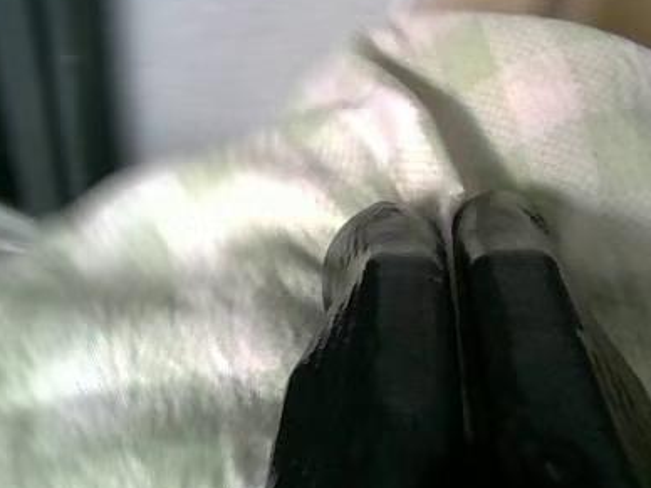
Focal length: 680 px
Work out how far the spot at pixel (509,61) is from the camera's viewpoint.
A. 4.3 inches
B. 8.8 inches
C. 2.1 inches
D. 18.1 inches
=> A. 4.3 inches
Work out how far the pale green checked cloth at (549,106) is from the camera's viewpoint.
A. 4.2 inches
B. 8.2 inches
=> A. 4.2 inches
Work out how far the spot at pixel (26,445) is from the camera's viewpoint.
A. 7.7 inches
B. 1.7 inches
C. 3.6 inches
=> C. 3.6 inches
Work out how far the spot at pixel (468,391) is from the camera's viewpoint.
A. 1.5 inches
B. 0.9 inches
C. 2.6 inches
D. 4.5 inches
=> C. 2.6 inches
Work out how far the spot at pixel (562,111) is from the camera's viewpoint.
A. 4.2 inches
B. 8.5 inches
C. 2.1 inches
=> A. 4.2 inches
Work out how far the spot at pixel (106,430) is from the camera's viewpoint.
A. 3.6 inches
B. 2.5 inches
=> A. 3.6 inches
